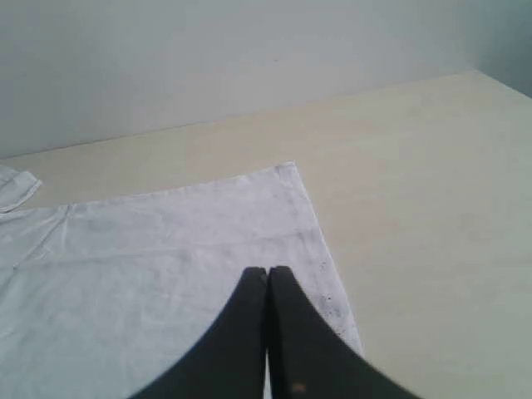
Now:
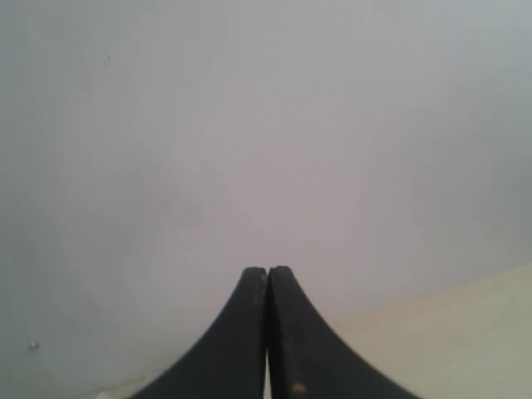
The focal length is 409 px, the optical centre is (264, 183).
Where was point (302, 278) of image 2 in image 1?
[222, 51]
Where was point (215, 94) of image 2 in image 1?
out of view
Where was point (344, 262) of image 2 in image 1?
[270, 39]
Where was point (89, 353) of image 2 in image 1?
out of view
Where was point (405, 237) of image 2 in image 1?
[338, 18]
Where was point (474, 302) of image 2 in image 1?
[390, 98]
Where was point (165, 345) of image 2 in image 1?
[62, 109]
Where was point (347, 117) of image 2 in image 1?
out of view
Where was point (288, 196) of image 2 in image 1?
out of view
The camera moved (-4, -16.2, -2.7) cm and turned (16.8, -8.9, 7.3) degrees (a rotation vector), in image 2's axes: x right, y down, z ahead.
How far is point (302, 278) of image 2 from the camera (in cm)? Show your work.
In image 1: (222, 51)
Lens distortion: small
Without the rotation = (222, 51) rotated by (-16.8, 8.9, -7.3) degrees = (278, 178)
Shift in y = 178 - 278 = -100 px
Pixels from centre = 178 - 183 = -5 px
Depth = (focal length × move down - pixels from centre × move ahead) / shift = (409 × (-16.2) - (-5) × (-2.7)) / (-100) = (-6625.8 - 13.5) / (-100) = -6639.3 / (-100) = 66.4 cm
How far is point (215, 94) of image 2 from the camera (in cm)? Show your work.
In image 1: out of view, so can't triangulate
Depth by eye ≈ 55.8 cm
